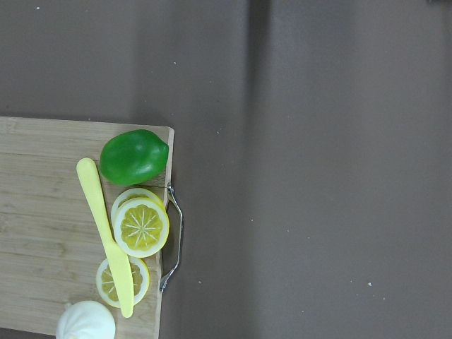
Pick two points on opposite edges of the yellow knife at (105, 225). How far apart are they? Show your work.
Actual size ≈ 16.8 cm
Edges: (84, 158), (132, 309)
Apparent size = √((132 − 84)² + (309 − 158)²) = 158 px
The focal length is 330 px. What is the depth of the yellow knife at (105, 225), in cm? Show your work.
Distance = focal length × actual size ÷ apparent size = 330 × 16.8 ÷ 158 = 35.1 cm
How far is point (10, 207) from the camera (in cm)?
36.7
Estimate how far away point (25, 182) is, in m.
0.365
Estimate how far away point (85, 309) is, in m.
0.332
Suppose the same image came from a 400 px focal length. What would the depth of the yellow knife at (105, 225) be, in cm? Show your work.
Distance = focal length × actual size ÷ apparent size = 400 × 16.8 ÷ 158 = 42.5 cm
